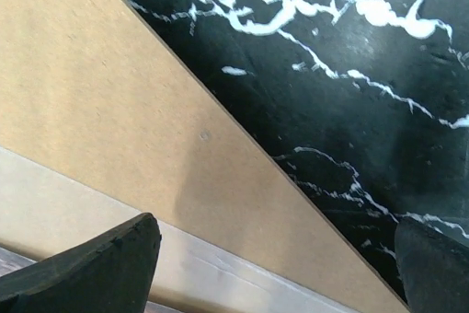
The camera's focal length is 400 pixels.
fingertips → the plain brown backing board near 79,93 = 10.1 cm.
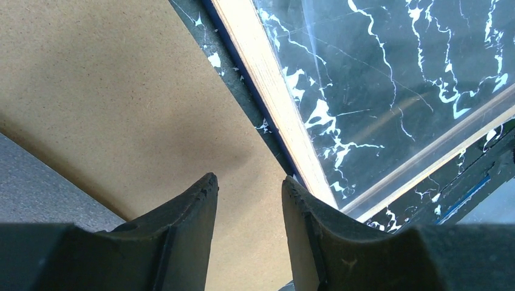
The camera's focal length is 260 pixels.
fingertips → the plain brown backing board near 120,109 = 7.5 cm.
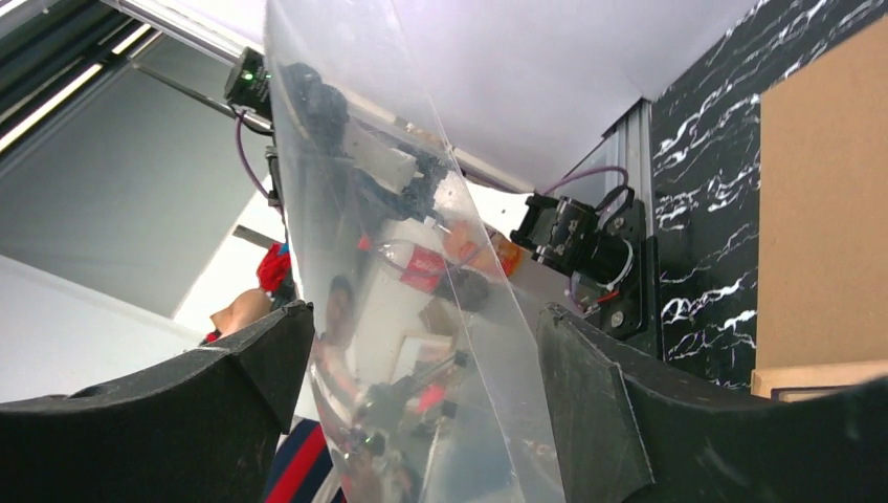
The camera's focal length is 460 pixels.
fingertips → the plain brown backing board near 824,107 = 44.8 cm.
